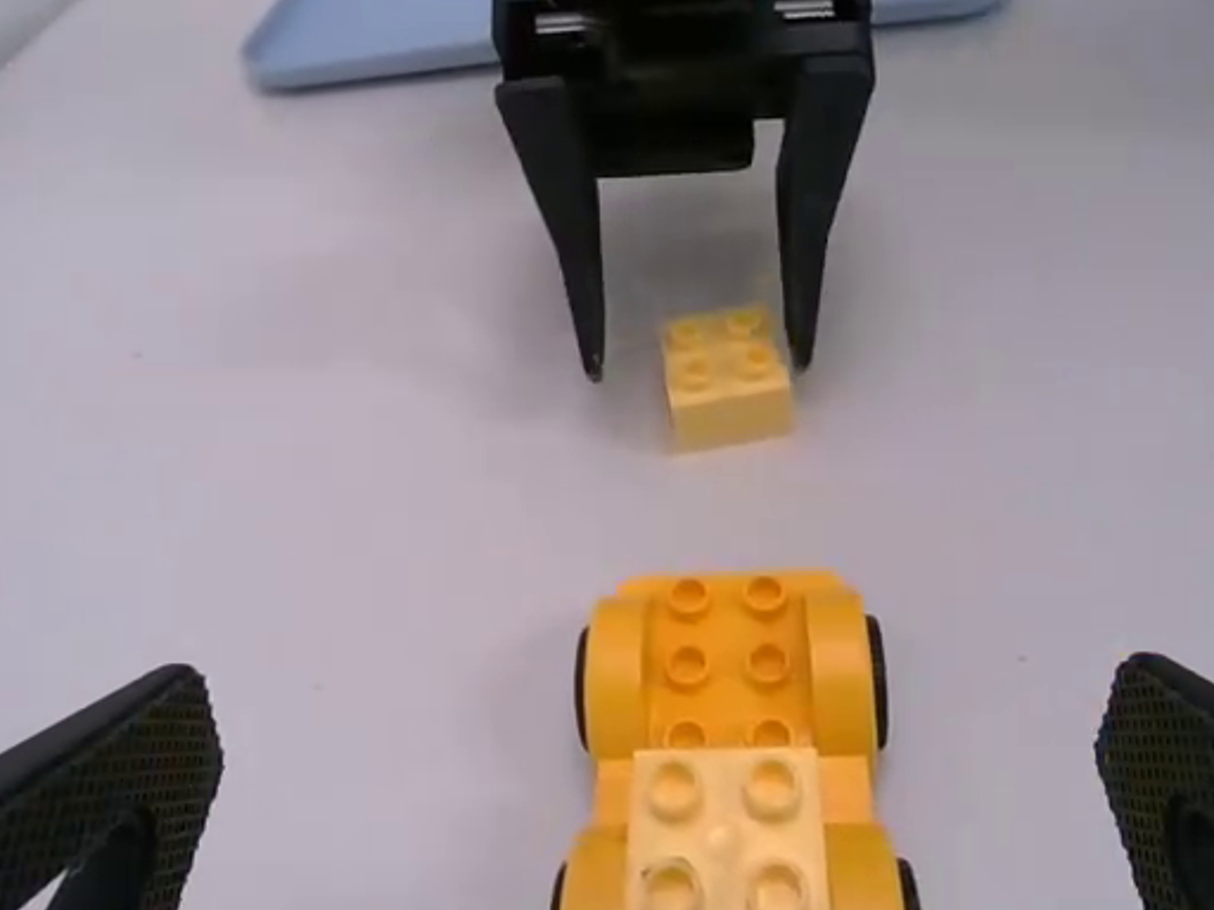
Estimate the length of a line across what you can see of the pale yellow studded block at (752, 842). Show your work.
True span ≈ 3.1 cm
Opposite edges: (629, 842), (823, 842)
Span in the image = 823 − 629 = 194 px
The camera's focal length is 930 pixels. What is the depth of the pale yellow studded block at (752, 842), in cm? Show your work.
Distance = focal length × true span / span in the image = 930 × 3.1 / 194 = 14.9 cm
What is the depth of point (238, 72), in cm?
48.3
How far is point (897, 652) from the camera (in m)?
0.209
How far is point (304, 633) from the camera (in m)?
0.231
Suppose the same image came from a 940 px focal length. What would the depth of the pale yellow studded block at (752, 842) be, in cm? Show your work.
Distance = focal length × true span / span in the image = 940 × 3.1 / 194 = 15.0 cm
